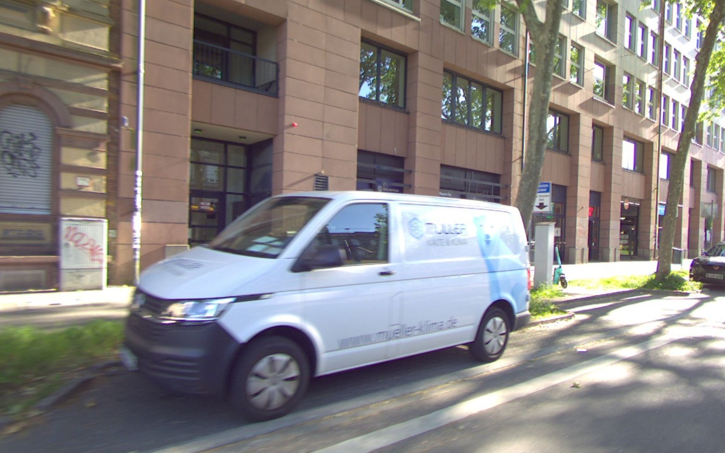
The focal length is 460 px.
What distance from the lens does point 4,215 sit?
368 inches

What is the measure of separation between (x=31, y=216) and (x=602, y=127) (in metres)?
26.3

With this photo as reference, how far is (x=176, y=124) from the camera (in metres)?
11.1

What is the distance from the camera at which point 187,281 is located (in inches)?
142

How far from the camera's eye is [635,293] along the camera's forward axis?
11909 mm

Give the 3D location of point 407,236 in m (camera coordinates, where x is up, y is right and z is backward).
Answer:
(-0.10, 0.46, -4.72)

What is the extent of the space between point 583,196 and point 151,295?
23.1 m

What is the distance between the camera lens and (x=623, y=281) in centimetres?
1342

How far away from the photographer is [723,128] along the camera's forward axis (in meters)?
36.4

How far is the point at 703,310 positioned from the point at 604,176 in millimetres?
16936

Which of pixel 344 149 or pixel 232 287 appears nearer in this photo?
pixel 232 287

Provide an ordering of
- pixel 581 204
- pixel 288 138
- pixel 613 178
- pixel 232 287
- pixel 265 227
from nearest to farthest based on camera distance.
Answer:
1. pixel 232 287
2. pixel 265 227
3. pixel 288 138
4. pixel 581 204
5. pixel 613 178

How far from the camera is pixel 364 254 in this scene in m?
4.72

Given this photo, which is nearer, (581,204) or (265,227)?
(265,227)

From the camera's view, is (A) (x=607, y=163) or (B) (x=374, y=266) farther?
(A) (x=607, y=163)

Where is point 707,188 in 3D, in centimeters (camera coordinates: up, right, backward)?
(283, 2636, -3425)

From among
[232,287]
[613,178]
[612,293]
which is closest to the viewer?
[232,287]

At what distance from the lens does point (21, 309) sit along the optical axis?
7.30 m

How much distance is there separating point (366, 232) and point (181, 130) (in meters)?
10.3

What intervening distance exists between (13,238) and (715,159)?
4340cm

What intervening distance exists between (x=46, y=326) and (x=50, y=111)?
5.42 metres

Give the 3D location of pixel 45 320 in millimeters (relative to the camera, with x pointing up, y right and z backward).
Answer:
(-1287, -4503, -6690)

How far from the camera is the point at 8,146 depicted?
9520 millimetres
